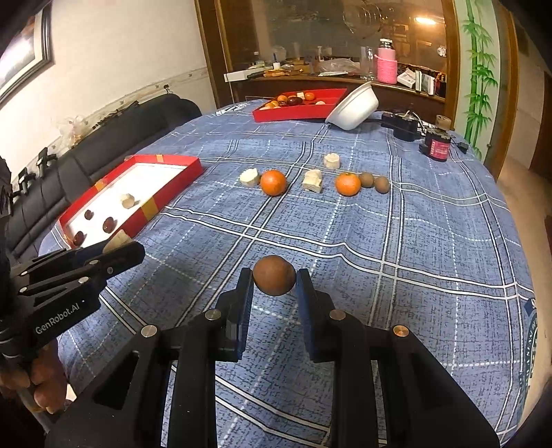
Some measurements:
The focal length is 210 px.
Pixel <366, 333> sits 6.4 centimeters from the camera.
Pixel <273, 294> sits 11.1 centimeters from the camera.
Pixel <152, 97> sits 114.8 centimeters from the camera.
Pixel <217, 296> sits 18.0 centimeters from the camera.
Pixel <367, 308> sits 15.2 centimeters from the camera.
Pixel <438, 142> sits 28.7 centimeters from the camera.
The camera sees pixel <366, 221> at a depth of 22.2 centimeters.
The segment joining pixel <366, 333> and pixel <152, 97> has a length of 171.4 centimeters.
